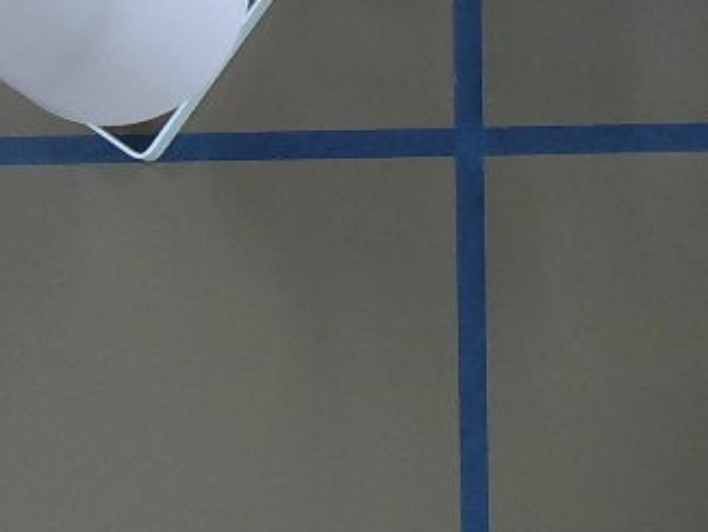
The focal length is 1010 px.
estimated 3D distance, the point at (226, 292) to the point at (318, 170) - 5.3 centimeters
the point at (16, 465) observed depth - 35.6 centimeters
range to the point at (617, 300) - 34.9 centimeters
